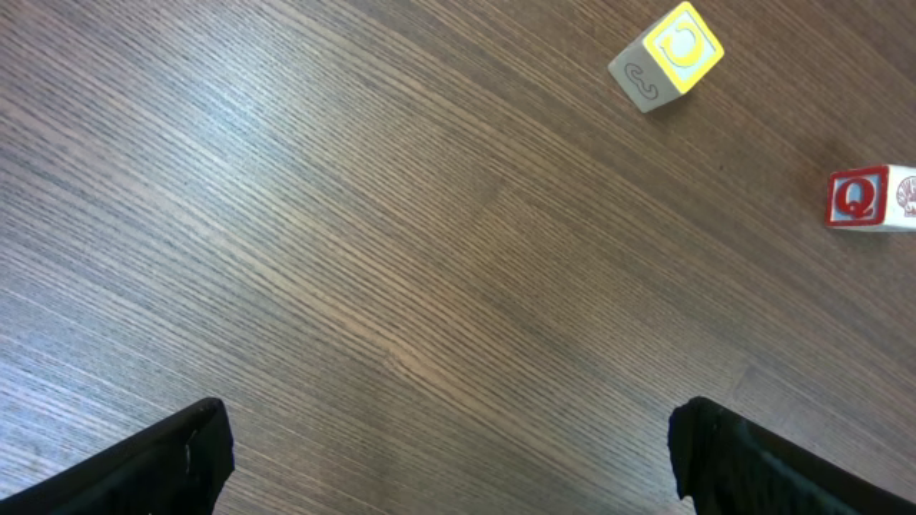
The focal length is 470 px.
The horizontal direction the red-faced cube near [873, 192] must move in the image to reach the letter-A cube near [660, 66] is left.
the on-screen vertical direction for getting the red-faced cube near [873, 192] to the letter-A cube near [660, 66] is up
